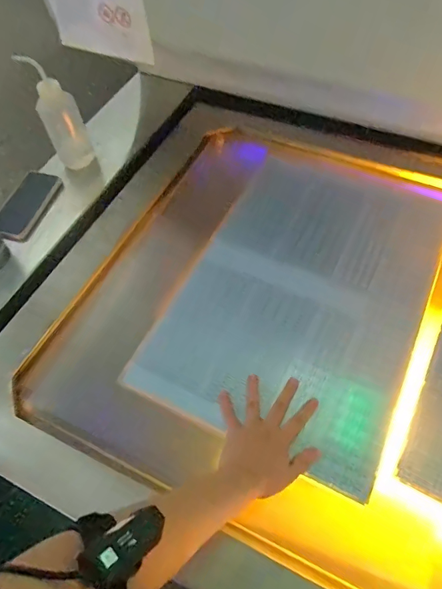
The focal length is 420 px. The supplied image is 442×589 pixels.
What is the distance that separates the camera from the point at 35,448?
59.1cm

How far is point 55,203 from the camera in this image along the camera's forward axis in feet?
2.854

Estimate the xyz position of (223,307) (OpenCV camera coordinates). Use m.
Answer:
(0.004, 0.024, 0.751)

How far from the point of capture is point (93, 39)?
2.932 feet

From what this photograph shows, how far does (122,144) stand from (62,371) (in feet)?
2.147

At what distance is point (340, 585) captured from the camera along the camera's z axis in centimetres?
52.6

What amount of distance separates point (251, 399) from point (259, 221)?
402 millimetres

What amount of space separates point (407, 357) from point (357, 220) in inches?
13.15

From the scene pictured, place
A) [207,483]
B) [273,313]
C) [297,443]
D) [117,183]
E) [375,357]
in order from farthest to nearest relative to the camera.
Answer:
[117,183] → [273,313] → [375,357] → [297,443] → [207,483]

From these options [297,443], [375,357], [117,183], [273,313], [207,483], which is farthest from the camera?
[117,183]

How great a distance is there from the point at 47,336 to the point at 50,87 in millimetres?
457

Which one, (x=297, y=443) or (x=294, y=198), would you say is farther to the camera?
(x=294, y=198)

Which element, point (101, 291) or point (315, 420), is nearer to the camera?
point (315, 420)

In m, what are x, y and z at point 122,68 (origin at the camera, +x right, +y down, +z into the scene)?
(-0.247, -0.566, 1.063)

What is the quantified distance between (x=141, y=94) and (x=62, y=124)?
1.151 feet

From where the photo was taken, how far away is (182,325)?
0.722 m

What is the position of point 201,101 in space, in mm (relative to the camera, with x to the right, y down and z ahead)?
(-47, -455, 995)

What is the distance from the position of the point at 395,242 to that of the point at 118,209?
56.1 cm

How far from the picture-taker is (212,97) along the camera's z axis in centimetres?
99.9

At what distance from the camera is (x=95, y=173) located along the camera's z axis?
91.7 cm

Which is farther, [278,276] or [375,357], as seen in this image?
[278,276]

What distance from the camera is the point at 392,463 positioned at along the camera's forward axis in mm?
592
